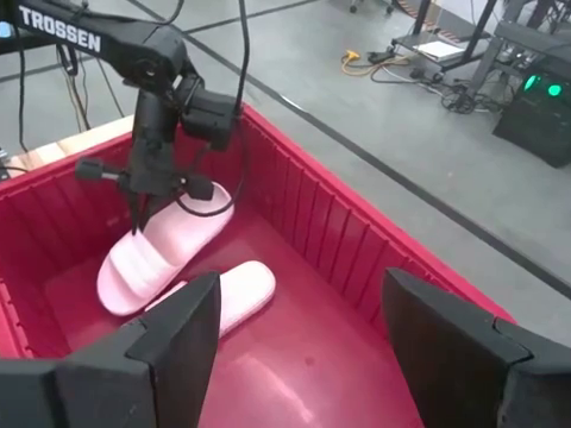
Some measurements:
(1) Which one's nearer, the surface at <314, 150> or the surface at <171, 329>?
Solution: The surface at <171, 329>
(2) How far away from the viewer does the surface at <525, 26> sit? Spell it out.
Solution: Two hundred fifty centimetres
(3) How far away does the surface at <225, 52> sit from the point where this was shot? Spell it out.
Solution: Three hundred fourteen centimetres
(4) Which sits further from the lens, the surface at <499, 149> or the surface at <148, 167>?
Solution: The surface at <499, 149>
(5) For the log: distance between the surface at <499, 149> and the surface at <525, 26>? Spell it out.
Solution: Seventy-eight centimetres
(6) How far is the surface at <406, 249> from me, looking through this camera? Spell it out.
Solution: Forty-eight centimetres
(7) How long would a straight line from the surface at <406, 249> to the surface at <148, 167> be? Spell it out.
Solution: Thirty-four centimetres
